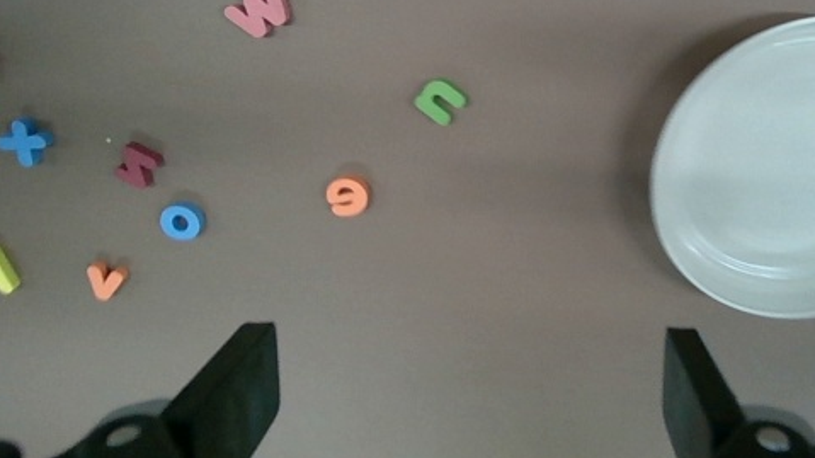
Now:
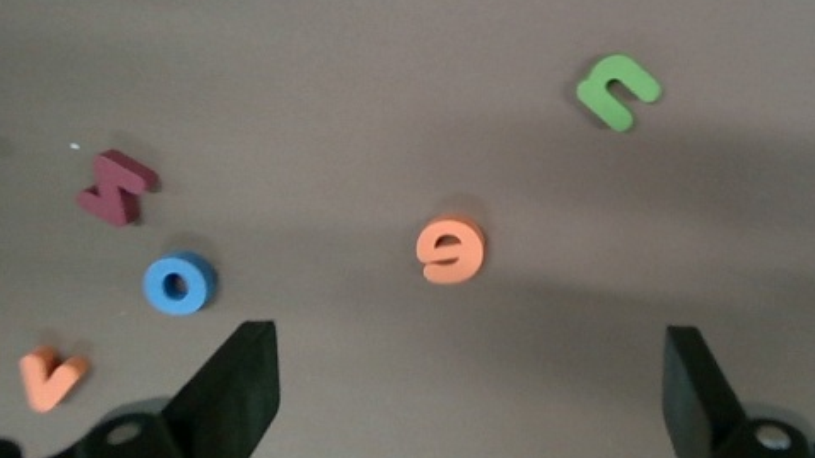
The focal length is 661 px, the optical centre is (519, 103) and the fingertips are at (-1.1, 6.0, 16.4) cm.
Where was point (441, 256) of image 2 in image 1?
[342, 200]
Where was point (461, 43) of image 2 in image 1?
[344, 74]
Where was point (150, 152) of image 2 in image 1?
[157, 142]
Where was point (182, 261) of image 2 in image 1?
[183, 207]
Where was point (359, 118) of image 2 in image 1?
[285, 119]
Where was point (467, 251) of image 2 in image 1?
[358, 197]
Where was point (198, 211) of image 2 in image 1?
[190, 177]
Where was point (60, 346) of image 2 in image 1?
[110, 261]
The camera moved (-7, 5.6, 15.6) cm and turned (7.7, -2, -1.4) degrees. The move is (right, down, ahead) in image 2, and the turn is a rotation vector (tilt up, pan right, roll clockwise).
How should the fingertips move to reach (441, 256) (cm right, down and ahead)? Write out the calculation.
In image 1: (342, 200)
Lens distortion: small
With the camera's turn undone = (342, 200) rotated by (-7.7, 2, 1.4) degrees = (358, 288)
Parallax in x = 358 − 441 = -83 px
Pixels from centre = 358 − 519 = -161 px
Depth = (focal length × move right − pixels from centre × move ahead) ÷ parallax = (661 × (-7) − (-161) × 15.6) ÷ (-83) = (-4627 − (-2511.6)) ÷ (-83) = -2115.4 ÷ (-83) = 25.5 cm
Right of the camera = (x − centre x) × depth ÷ focal length = (441 − 519) × 25.5 ÷ 661 = -3.0 cm
Down from the camera = (y − centre y) × depth ÷ focal length = (256 − 103) × 25.5 ÷ 661 = 5.9 cm
Offset = (right, down, depth) − fingertips = (-3.0, 5.9, 25.5) − (-1.1, 6.0, 16.4) = (-1.9, -0.1, 9.1) cm
If I closed now, would that point be between the fingertips? no
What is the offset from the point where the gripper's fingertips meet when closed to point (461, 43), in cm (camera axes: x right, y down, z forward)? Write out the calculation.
In image 1: (344, 74)
Lens distortion: small
With the camera's turn undone = (344, 74) rotated by (-7.7, 2, 1.4) degrees = (368, 159)
Parallax in y = 159 − 43 = 116 px
Pixels from centre = 159 − 103 = 56 px
Depth = (focal length × move down − pixels from centre × move ahead) ÷ parallax = (661 × 5.6 − 56 × 15.6) ÷ 116 = (3701.6 − 873.6) ÷ 116 = 2828 ÷ 116 = 24.4 cm
Right of the camera = (x − centre x) × depth ÷ focal length = (461 − 519) × 24.4 ÷ 661 = -2.1 cm
Down from the camera = (y − centre y) × depth ÷ focal length = (43 − 103) × 24.4 ÷ 661 = -2.2 cm
Offset = (right, down, depth) − fingertips = (-2.1, -2.2, 24.4) − (-1.1, 6.0, 16.4) = (-1.0, -8.2, 8.0) cm
If I closed now, would that point be between the fingertips? no
